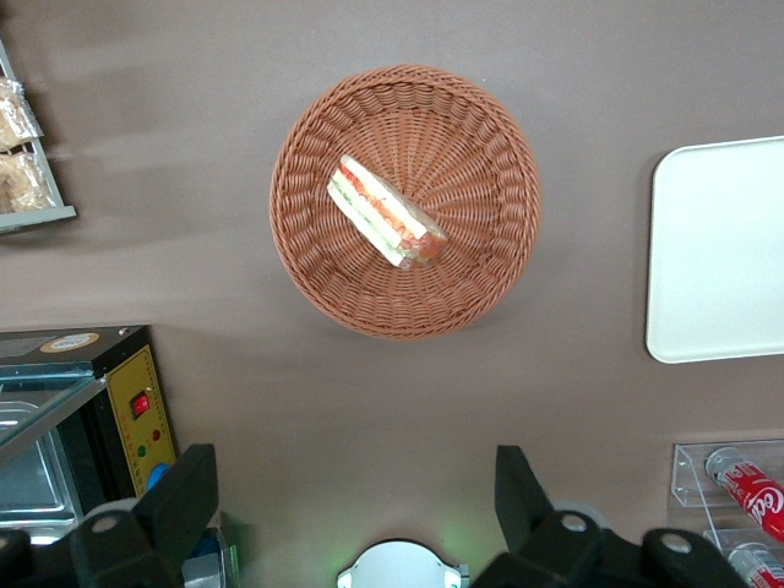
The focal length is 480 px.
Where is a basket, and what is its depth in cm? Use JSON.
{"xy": [490, 263], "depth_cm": 55.5}
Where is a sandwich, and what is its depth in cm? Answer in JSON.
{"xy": [385, 212], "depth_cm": 47.2}
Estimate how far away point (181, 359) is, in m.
0.641
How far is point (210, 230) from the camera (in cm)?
58.8
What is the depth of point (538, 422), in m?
0.648
